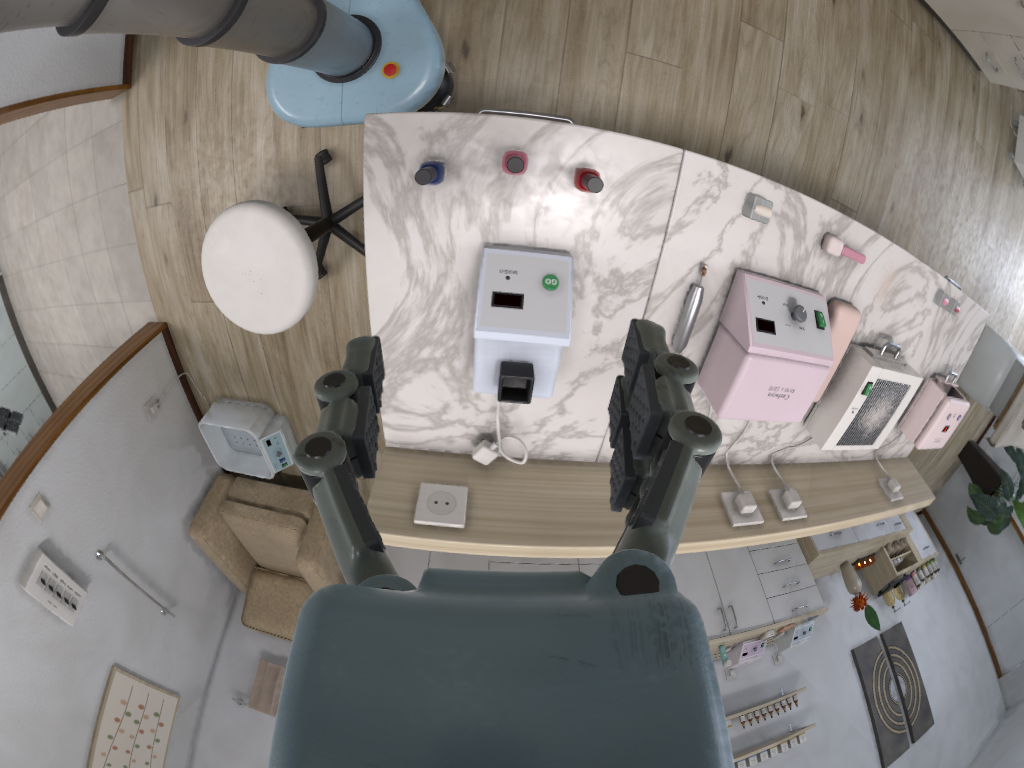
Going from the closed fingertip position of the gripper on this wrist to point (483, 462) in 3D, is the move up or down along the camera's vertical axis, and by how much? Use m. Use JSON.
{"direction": "down", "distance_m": 0.149}

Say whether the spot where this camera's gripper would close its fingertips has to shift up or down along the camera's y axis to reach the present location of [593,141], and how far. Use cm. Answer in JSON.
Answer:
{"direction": "up", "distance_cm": 29.9}

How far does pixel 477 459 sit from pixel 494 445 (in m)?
0.044

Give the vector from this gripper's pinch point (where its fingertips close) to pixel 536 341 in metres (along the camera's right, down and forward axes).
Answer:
(0.034, -0.045, 0.323)

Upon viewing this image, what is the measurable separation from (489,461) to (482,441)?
0.130ft

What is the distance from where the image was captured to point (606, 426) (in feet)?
2.281

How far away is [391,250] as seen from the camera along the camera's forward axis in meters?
0.500

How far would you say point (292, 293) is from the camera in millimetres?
738

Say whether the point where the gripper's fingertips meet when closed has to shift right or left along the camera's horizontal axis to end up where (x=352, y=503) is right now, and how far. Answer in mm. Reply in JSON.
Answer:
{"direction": "left", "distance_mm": 33}

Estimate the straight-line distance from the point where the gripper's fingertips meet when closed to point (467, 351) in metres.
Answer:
0.461

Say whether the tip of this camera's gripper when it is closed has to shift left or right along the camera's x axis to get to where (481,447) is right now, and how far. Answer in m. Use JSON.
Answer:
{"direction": "left", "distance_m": 0.050}

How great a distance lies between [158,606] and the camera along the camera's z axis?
1144 millimetres

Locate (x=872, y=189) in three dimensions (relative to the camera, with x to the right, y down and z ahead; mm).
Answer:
(1535, -828, 976)

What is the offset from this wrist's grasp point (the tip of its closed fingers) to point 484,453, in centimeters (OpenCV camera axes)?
(-4.5, 12.9, 52.8)

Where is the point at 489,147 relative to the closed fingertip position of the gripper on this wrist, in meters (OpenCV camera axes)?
(-0.024, -0.289, 0.274)

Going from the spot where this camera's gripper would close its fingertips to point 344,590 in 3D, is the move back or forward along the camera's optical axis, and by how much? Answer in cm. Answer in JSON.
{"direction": "back", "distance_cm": 9.5}

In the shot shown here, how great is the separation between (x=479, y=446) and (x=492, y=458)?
32mm

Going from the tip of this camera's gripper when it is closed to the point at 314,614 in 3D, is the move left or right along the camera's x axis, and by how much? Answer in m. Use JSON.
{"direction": "left", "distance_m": 0.025}

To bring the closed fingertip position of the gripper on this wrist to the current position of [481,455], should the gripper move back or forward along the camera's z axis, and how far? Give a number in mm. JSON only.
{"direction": "forward", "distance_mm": 531}

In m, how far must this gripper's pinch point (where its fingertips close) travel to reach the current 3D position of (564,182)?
0.399
